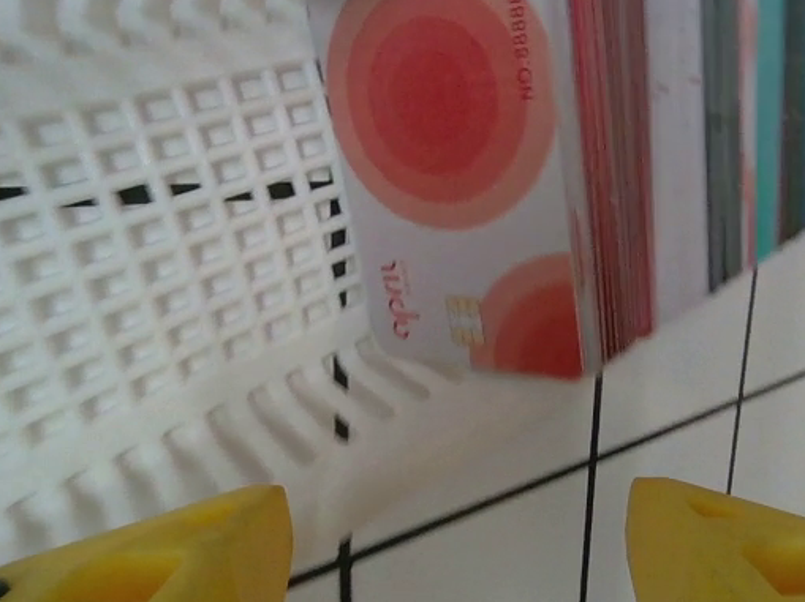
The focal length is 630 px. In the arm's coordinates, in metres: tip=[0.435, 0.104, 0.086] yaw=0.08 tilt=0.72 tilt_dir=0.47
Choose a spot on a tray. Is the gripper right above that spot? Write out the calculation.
Tray: at (141, 253)
Where the gripper would land: (281, 396)
Gap right in the image: about -0.024 m
Gap up in the image: about 0.035 m
Image right, in the arm's axes = (cos(yaw), sin(yaw)) = (cos(0.08), sin(0.08)) = (0.997, 0.080)
Image up, in the arm's axes = (-sin(yaw), cos(yaw)) = (-0.080, 0.997)
Move = gap right * image right + gap up * image up = -0.024 * (0.997, 0.080) + 0.035 * (-0.080, 0.997) = (-0.027, 0.033) m
New position = tip + move = (0.435, 0.104) + (-0.027, 0.033) = (0.408, 0.137) m
Length of the move = sqrt((-0.027)^2 + 0.033^2) = 0.043 m
Lined up (within 0.02 m)? 0.043 >= 0.02, so no
